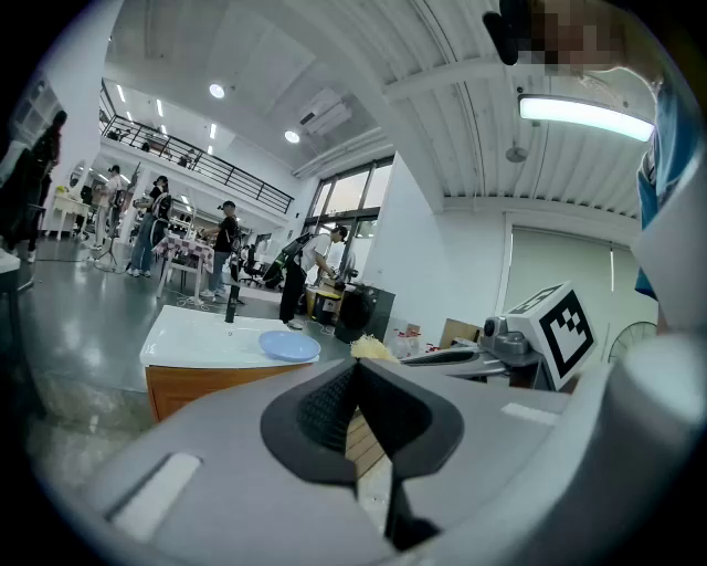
the surface at 378,212 compared to the surface at 368,308, nearer	surface at 368,308
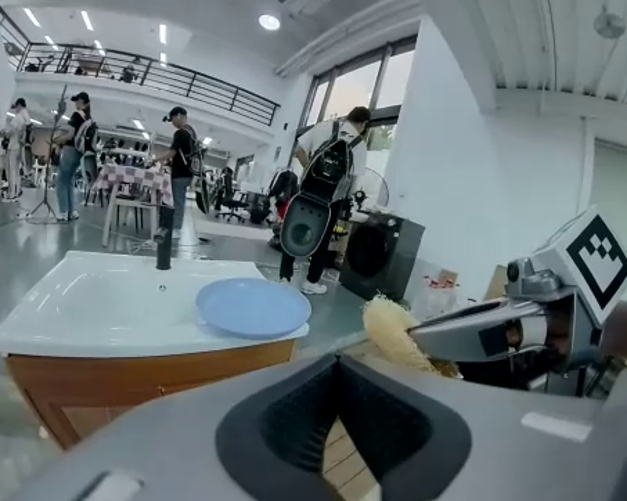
the surface at 140,240 compared to the surface at 223,97, nearer	surface at 140,240
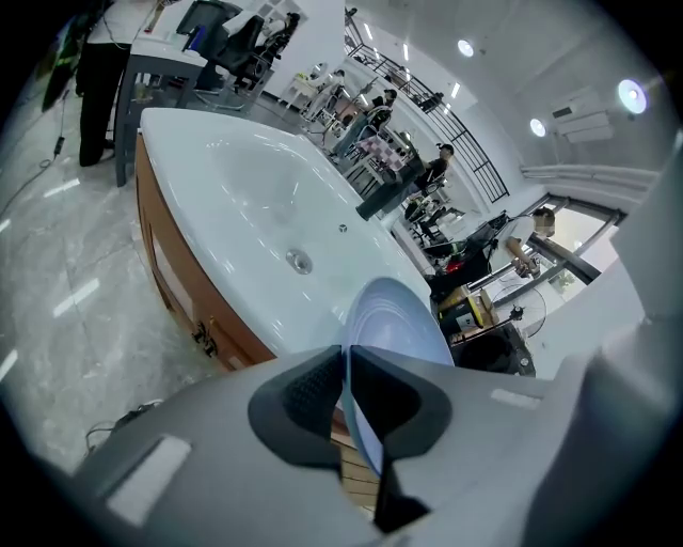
the surface at 462,302 compared to the surface at 304,153, nearer	surface at 304,153
